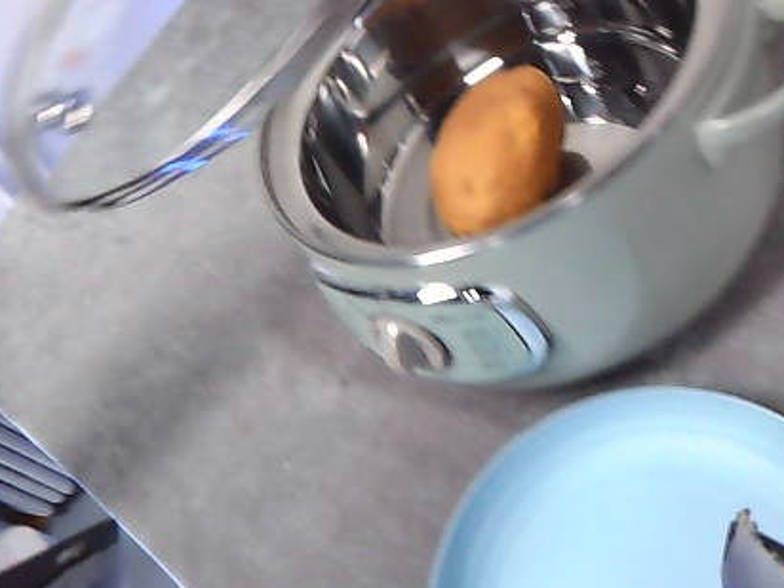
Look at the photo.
the potato seen at 499,151 side relative to gripper (left/right): Right
vertical error from the gripper axis to the potato seen at 499,151, wrist view: Up by 25 millimeters
TCP to the potato seen at 499,151 along tool axis: 304 millimeters
